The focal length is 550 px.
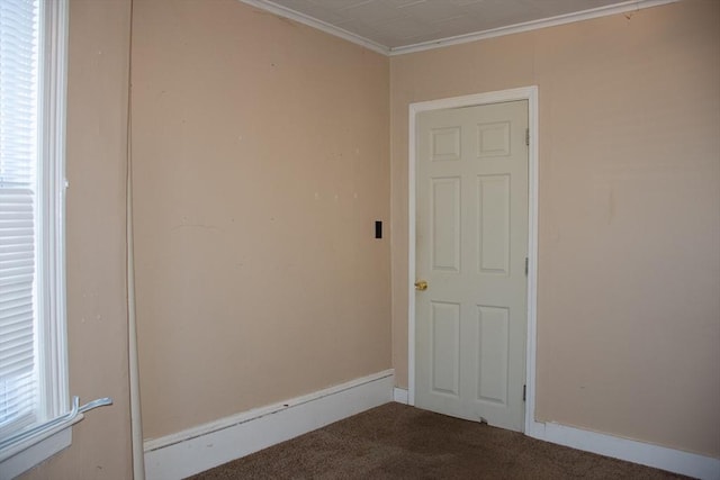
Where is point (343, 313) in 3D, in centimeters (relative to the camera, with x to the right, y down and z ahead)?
(-11, 48, 360)

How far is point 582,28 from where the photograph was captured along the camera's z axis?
314 centimetres

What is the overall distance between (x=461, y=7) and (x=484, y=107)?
67 cm

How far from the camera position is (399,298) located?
3.95m

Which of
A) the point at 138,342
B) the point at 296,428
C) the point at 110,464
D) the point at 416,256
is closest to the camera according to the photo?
the point at 110,464

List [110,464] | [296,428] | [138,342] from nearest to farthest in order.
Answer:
[110,464]
[138,342]
[296,428]

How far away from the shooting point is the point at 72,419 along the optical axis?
5.49 feet

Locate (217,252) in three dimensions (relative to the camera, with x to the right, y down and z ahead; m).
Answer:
(-0.73, 0.06, 2.84)

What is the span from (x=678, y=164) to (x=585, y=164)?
1.52 feet

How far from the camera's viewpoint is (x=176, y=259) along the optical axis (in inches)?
105

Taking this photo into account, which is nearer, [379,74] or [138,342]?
[138,342]

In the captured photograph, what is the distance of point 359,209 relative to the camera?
12.2ft

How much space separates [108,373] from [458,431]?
2.26 metres

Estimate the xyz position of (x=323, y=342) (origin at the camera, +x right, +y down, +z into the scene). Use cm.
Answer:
(-23, 64, 346)

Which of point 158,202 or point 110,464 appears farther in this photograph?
point 158,202

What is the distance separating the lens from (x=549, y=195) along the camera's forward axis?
3270 millimetres

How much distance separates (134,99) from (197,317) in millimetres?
1079

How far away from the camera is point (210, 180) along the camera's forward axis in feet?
9.19

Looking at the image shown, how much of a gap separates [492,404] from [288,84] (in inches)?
91.8

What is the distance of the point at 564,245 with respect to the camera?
322 cm

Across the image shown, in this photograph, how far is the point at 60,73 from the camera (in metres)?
1.63

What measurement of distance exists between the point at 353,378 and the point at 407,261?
885 mm

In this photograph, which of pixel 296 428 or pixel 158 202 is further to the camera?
pixel 296 428
